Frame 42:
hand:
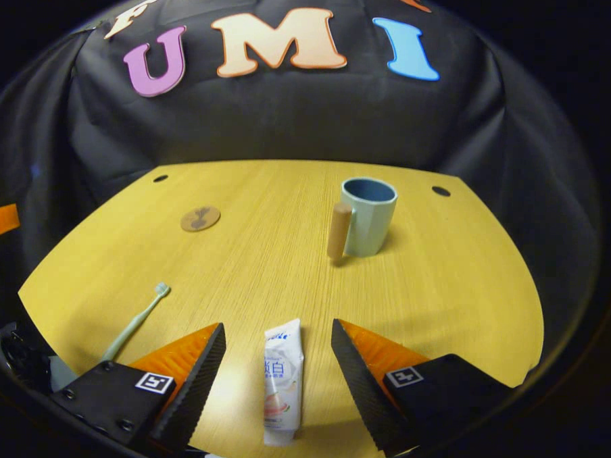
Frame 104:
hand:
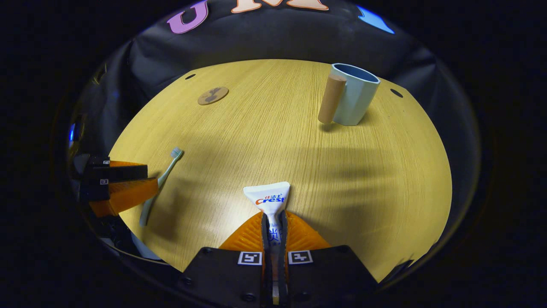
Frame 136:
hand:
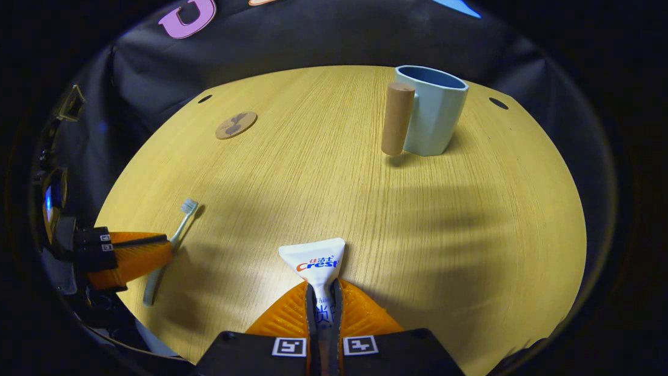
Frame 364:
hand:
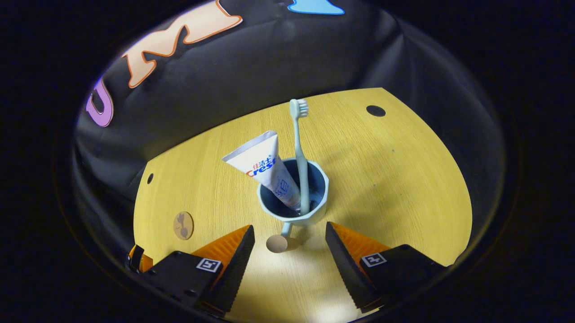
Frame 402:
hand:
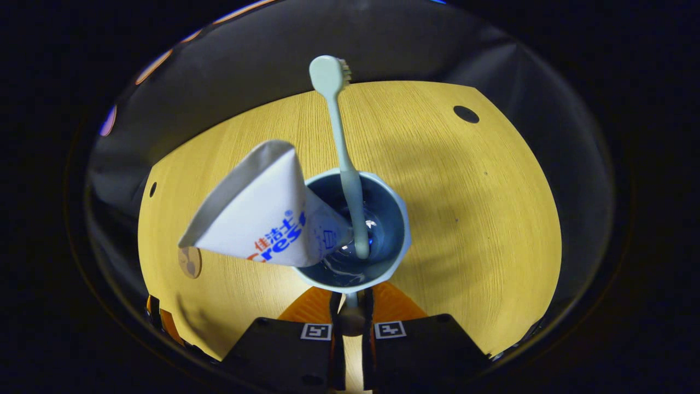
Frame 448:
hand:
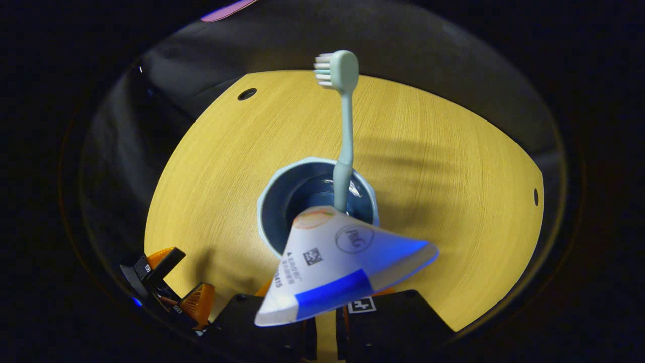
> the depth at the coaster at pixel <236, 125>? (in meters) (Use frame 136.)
Around 0.287 m
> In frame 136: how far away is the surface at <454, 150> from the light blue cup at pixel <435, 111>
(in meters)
Around 0.083 m
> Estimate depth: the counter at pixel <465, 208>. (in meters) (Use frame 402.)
Around 0.188 m
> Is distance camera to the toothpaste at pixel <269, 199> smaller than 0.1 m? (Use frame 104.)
No
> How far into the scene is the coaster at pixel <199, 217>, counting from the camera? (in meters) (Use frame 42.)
Around 0.383 m
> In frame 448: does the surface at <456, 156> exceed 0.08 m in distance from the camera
Yes
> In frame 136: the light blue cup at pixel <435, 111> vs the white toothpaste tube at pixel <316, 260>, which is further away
The light blue cup
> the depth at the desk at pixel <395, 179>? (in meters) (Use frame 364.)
Around 0.209 m
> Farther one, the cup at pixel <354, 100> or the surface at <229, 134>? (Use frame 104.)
The surface at <229, 134>
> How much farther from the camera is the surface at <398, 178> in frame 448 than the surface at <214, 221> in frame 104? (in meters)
0.048 m
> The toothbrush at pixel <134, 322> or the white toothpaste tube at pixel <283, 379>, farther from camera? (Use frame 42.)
The toothbrush
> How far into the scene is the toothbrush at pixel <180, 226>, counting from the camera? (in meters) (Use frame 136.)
Around 0.169 m
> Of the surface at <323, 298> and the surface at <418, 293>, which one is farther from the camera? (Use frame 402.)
The surface at <418, 293>
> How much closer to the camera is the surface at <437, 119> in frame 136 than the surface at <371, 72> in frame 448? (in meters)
0.085 m
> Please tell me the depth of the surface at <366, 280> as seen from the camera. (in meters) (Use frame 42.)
Around 0.270 m
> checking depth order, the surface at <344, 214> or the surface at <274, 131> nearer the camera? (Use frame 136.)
The surface at <344, 214>
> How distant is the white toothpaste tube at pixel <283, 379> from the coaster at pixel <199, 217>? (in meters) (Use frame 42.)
Around 0.352 m
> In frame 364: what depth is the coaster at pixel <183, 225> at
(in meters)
Around 0.240 m
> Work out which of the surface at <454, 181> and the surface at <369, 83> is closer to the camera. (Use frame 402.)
The surface at <454, 181>
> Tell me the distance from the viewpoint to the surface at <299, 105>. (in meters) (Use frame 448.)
Around 0.245 m
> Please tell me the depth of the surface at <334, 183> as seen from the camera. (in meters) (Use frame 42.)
Around 0.514 m
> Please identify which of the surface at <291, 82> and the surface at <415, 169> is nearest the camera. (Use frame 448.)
The surface at <415, 169>
